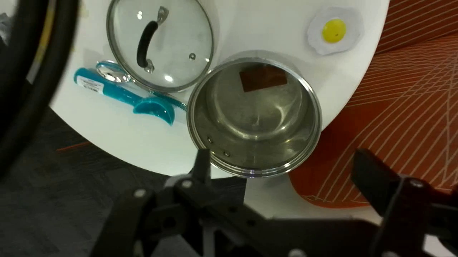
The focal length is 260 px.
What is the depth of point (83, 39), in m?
0.43
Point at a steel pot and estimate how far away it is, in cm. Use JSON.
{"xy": [255, 117], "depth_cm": 45.1}
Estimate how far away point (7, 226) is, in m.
1.97
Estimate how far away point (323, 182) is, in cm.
44.8
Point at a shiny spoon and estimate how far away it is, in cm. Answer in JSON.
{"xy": [112, 72], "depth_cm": 43.6}
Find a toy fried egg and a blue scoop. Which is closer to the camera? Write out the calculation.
Toy fried egg: at (335, 31), depth ≈ 36.3 cm
Blue scoop: at (118, 93), depth ≈ 44.4 cm
Comparison: 36.3 < 44.4
Closer to the camera: toy fried egg
